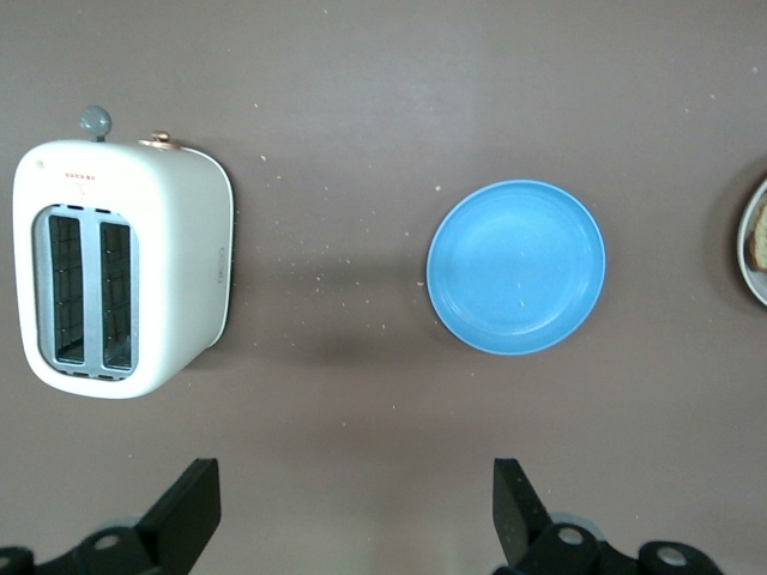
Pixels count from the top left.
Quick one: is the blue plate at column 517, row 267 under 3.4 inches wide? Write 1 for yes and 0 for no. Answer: 0
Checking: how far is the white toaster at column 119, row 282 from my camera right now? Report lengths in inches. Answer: 16.3 inches.
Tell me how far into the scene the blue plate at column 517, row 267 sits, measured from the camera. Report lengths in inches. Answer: 21.0 inches.
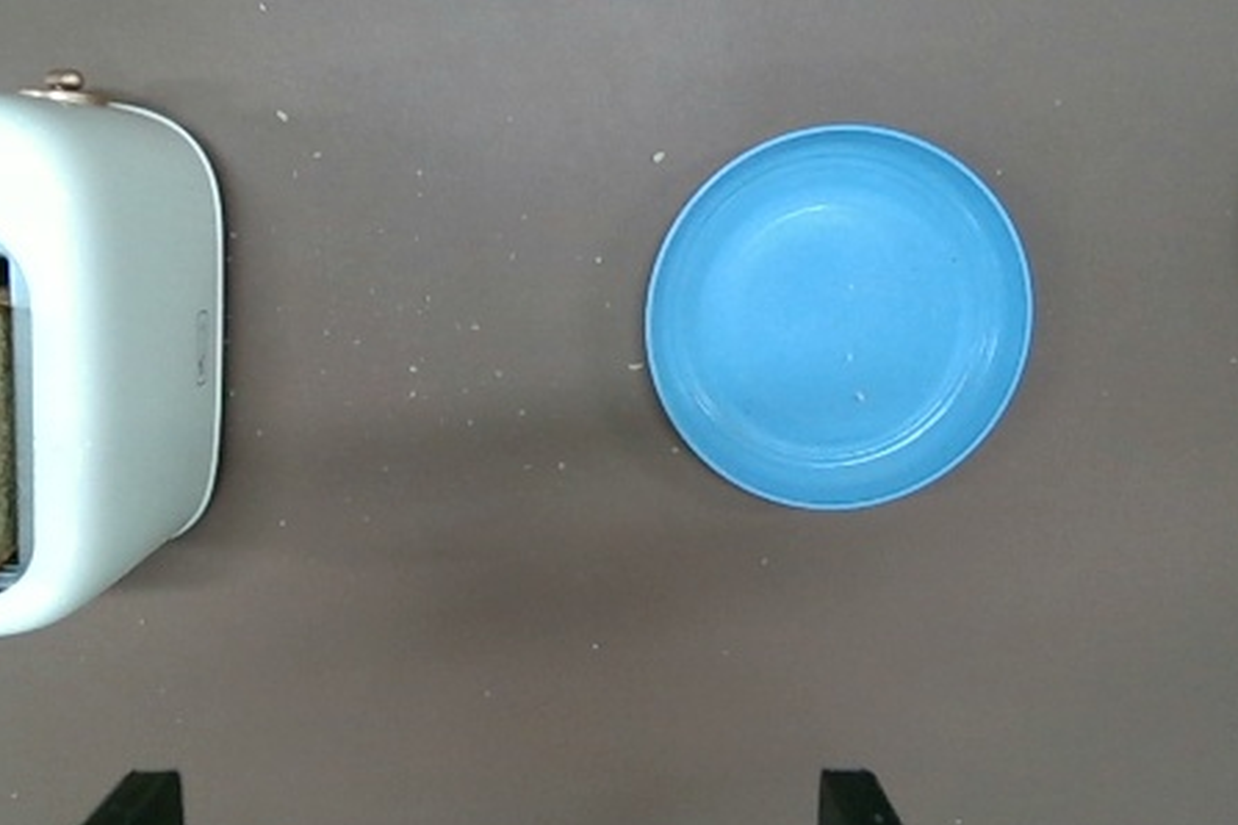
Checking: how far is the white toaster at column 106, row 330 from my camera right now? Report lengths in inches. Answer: 17.1 inches.
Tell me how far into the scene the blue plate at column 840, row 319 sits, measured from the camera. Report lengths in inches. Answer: 22.3 inches.
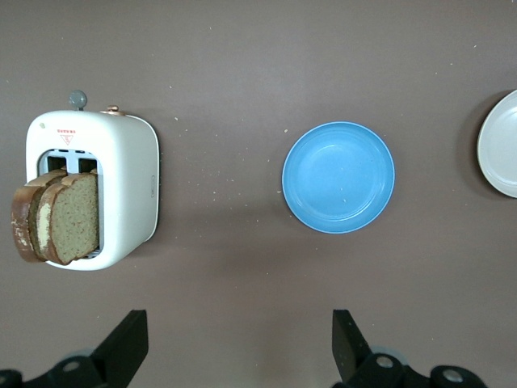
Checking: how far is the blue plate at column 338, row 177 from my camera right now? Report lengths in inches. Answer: 22.3 inches.
